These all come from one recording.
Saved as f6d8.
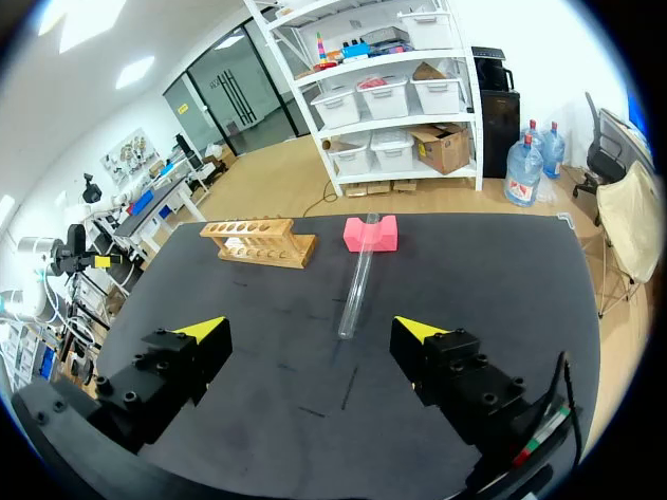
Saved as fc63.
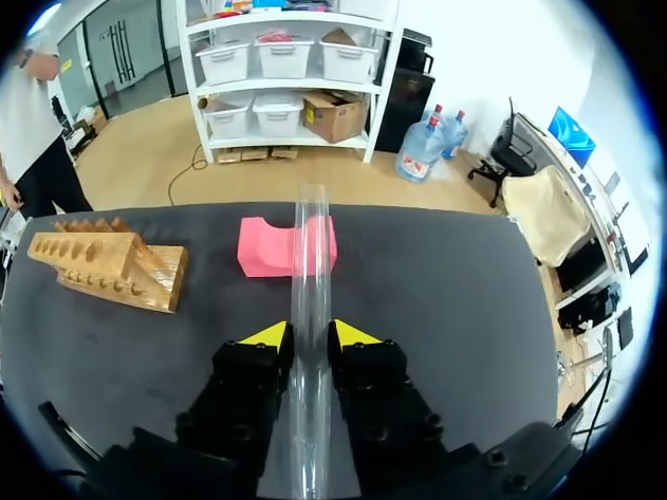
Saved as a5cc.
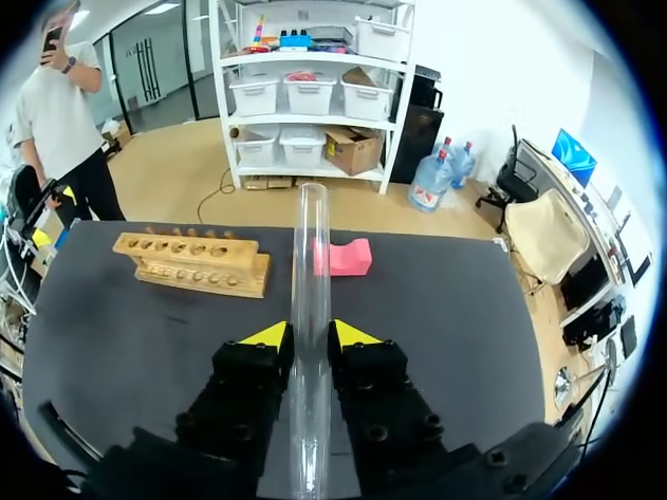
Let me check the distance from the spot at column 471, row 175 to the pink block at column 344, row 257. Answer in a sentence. They're about 247.0 cm apart.
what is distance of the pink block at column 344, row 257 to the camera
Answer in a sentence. The pink block at column 344, row 257 sits about 32.3 cm away.
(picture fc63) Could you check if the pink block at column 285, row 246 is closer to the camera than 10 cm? no
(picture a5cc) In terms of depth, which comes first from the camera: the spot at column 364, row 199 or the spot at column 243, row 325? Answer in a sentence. The spot at column 243, row 325 is closer.
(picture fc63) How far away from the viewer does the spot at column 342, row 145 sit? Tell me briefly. About 135.4 cm.
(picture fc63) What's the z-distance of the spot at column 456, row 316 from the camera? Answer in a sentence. Its depth is about 20.9 cm.
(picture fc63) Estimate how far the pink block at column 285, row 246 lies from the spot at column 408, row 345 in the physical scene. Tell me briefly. Best guess: 14.6 cm.
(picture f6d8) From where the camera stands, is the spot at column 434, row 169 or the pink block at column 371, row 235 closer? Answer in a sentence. The pink block at column 371, row 235 sits closer.
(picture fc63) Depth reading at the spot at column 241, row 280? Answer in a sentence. The camera is 19.6 cm from the spot at column 241, row 280.
